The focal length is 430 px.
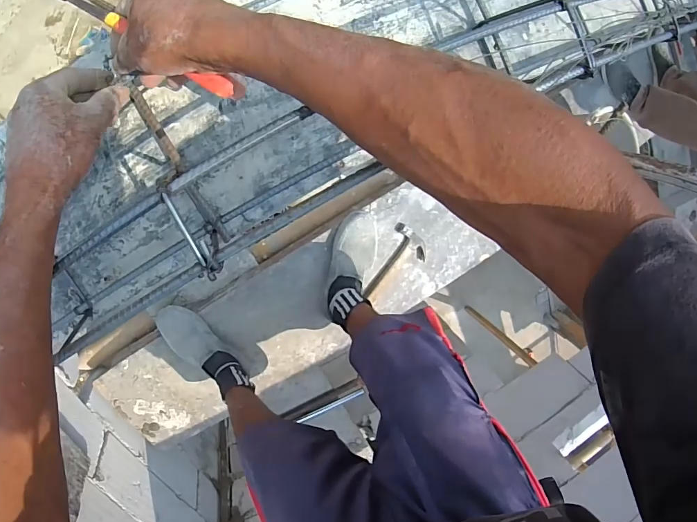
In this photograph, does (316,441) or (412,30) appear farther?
(316,441)

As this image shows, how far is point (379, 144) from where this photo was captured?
214mm

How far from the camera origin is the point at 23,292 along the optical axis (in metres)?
0.191

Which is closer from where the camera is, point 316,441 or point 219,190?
point 219,190

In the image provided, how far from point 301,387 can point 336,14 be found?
991 mm

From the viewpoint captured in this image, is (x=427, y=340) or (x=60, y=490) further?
(x=427, y=340)

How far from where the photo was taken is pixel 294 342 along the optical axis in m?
1.055

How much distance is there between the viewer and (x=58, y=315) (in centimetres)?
38.2

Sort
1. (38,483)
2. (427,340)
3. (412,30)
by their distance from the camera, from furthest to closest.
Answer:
(427,340) > (412,30) > (38,483)

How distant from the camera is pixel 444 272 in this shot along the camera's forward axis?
3.579 ft

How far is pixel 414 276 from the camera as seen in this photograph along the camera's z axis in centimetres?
107.7

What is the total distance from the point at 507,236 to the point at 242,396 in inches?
30.31

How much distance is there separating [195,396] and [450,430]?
0.745 metres

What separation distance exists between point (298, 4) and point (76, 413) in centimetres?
98.9

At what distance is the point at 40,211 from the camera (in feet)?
0.680

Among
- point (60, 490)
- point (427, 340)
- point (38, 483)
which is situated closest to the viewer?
point (38, 483)

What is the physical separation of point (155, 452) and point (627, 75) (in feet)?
5.927

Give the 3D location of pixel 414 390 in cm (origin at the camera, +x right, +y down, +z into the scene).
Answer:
(9.4, 17.4, 55.8)

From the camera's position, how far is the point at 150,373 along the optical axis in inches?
38.14

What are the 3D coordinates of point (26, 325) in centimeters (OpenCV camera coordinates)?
(-18.2, 3.5, 18.9)

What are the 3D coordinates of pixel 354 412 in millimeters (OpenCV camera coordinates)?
(27, 458, 1236)

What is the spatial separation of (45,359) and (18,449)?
0.064 m

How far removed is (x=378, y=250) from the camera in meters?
1.009
